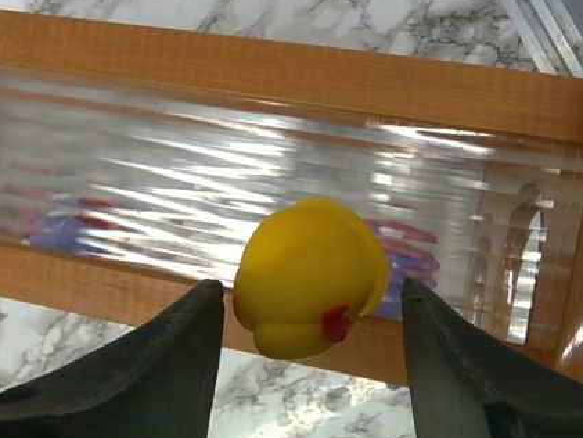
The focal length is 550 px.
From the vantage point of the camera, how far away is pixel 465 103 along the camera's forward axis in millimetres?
162

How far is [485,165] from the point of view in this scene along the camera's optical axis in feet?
0.553

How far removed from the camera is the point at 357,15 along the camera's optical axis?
0.452 m

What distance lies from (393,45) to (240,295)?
36.6 cm

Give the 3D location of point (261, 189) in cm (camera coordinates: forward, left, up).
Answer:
(19.3, 1.0, 1.0)

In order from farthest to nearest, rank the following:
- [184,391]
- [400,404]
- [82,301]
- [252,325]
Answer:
[400,404], [82,301], [252,325], [184,391]

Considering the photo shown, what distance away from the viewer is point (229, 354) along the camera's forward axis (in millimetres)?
517

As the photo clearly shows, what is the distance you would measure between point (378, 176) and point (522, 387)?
4.59 inches

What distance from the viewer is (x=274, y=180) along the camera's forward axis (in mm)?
192

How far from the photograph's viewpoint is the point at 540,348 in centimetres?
16.5

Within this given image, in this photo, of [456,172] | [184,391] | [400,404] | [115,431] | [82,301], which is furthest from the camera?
[400,404]

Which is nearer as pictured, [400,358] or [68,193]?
[400,358]

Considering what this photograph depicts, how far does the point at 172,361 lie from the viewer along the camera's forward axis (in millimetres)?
103

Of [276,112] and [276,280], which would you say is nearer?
[276,280]

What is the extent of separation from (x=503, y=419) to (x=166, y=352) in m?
0.061

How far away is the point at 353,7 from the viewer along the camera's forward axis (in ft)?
1.484

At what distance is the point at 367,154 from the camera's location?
180 millimetres

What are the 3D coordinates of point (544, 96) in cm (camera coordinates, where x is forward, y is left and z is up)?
(15.7, -7.6, 3.7)

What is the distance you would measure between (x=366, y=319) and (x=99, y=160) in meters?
0.114

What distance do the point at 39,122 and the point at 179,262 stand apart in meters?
0.075

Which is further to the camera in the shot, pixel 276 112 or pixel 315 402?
pixel 315 402

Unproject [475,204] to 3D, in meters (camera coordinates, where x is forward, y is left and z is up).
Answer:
(0.175, -0.060, 0.005)

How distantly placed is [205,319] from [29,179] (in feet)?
0.409
